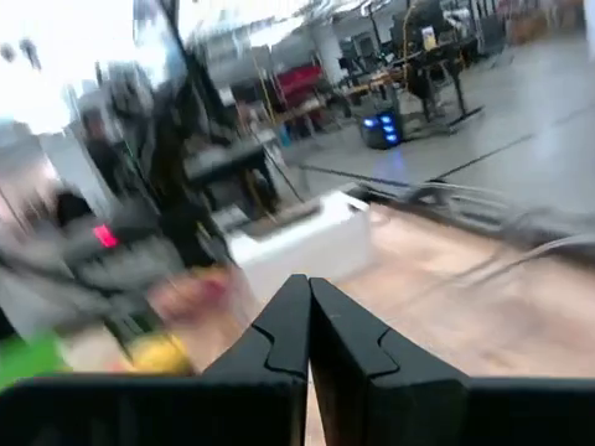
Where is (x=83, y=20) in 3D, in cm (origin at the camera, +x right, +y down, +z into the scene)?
(-189.9, -179.9, 343.6)

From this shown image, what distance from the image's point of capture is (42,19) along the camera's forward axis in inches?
133.15

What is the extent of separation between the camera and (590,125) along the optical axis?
338.3 cm

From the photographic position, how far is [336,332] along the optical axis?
73 mm

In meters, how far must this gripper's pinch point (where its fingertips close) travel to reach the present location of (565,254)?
0.418

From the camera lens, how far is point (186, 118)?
0.573 metres

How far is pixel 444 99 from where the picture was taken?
489.7cm

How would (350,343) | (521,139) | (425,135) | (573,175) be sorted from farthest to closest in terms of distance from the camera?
(425,135), (521,139), (573,175), (350,343)

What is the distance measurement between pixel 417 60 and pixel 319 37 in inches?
42.94

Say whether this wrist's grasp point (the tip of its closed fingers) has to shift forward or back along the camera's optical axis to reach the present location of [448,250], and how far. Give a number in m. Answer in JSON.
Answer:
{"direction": "forward", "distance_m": 0.420}

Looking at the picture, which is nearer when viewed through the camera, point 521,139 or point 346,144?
point 521,139

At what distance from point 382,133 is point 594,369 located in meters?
4.635

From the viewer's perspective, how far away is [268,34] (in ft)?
14.201

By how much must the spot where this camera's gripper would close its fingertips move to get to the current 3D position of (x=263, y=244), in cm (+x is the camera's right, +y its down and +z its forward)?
(-5.3, 1.2, 46.2)

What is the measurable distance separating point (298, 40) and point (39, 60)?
2567mm

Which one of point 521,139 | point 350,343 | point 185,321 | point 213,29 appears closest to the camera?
point 350,343

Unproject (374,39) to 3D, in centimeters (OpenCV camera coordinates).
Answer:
(84.5, -203.3, 450.0)

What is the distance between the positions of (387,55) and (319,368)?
492.4cm

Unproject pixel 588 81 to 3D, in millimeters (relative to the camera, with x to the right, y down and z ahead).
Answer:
(3014, -1478, 4366)

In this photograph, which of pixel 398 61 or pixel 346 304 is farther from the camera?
pixel 398 61

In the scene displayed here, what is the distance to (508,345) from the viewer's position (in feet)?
1.143

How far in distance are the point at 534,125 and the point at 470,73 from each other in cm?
188.5

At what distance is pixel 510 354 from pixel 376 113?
4.558 metres

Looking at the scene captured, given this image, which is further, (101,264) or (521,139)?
(521,139)

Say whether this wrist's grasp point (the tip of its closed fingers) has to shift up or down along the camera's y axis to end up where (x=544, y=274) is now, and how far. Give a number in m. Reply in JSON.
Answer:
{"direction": "down", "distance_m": 0.032}

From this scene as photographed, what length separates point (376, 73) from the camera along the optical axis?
14.962ft

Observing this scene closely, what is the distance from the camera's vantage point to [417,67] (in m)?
4.555
